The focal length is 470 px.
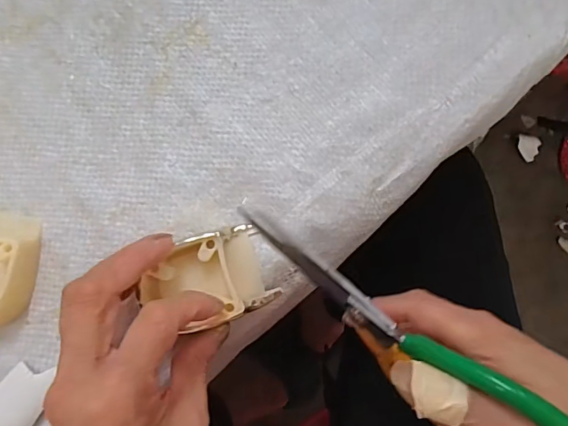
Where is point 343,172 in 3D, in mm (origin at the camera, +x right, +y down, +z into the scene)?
(33, -22, 255)

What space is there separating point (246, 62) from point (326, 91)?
0.160ft

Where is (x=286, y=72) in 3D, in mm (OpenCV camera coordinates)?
(1, -80, 265)

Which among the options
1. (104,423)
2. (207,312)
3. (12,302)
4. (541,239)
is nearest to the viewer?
(104,423)

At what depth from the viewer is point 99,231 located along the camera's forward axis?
0.265 meters

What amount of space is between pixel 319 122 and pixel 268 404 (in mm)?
532

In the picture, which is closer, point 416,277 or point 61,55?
point 61,55

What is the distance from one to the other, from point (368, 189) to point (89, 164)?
16.0 centimetres

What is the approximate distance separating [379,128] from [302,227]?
0.226 feet

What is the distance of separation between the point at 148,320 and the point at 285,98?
0.141 meters

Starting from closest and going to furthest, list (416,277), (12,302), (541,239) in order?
(12,302), (416,277), (541,239)

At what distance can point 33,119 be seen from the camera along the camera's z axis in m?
0.275

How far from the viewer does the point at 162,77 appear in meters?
0.271

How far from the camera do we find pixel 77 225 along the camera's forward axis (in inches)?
10.51

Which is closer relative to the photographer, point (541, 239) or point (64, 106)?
point (64, 106)

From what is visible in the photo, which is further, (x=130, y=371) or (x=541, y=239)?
(x=541, y=239)

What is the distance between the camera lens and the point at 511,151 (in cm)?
92.7

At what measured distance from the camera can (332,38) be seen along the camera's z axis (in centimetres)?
26.3

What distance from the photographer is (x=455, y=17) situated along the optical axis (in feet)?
0.843

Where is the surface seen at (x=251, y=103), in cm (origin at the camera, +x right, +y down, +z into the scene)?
(-1.8, -6.2, 26.4)

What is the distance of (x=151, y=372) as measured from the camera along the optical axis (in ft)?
0.631

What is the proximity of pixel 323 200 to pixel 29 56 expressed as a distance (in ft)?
0.640

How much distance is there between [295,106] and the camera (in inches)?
10.29
